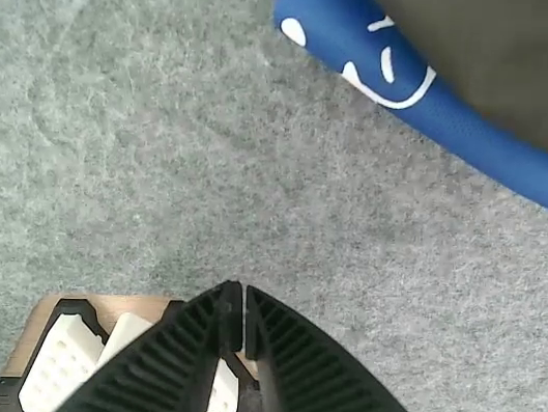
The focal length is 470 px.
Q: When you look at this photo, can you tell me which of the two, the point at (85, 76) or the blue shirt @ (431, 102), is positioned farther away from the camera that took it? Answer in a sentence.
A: The point at (85, 76) is further away.
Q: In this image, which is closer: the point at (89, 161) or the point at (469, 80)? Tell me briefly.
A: the point at (469, 80)
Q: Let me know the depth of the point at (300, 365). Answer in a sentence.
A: It's 0.100 m away.
